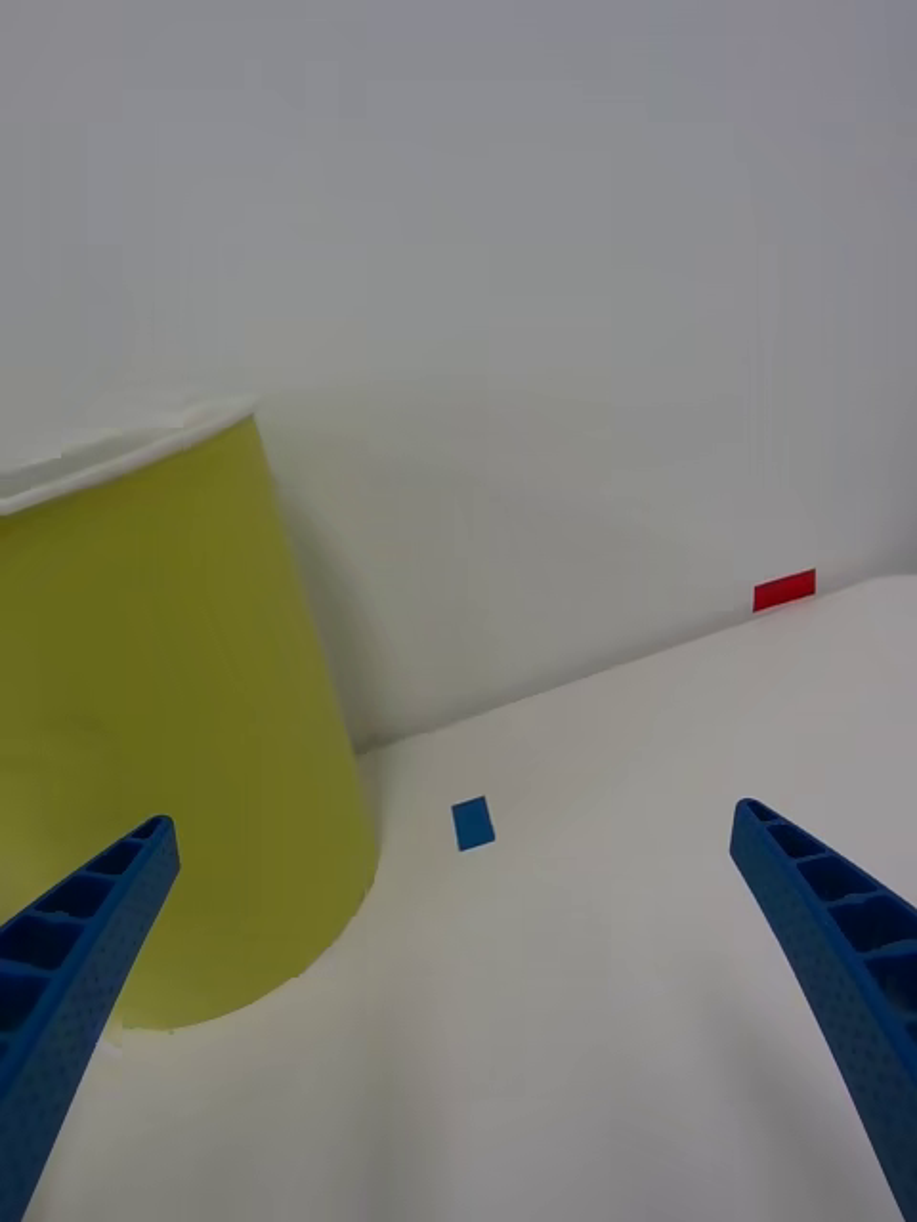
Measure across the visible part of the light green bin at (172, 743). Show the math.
True span ≈ 28.4 cm
Opposite edges: (63, 454), (230, 1011)
Span in pixels = √((230 − 63)² + (1011 − 454)²) = 581 px
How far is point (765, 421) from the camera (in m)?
0.45
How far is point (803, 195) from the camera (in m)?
0.40
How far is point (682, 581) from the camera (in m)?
0.48
